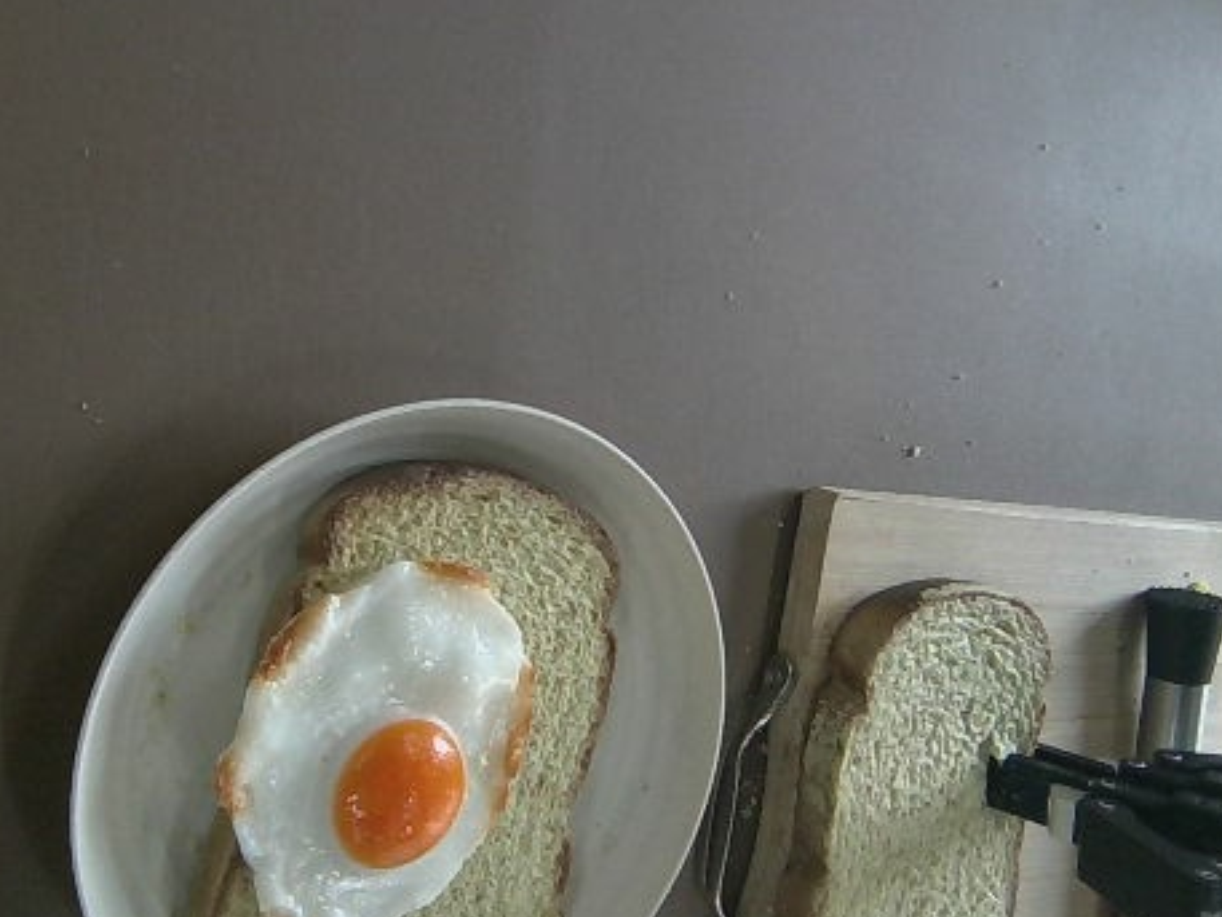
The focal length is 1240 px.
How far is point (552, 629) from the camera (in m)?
0.364
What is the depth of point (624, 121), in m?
0.384
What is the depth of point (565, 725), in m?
0.372
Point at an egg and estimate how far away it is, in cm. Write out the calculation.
Pixel: (367, 765)
Edges: (234, 820), (531, 672)
Apparent span = √((531 - 234)² + (820 - 672)²) = 332 px
True span ≈ 8.8 cm
Depth = focal length × true span / apparent span = 1240 × 8.8 / 332 = 32.9 cm
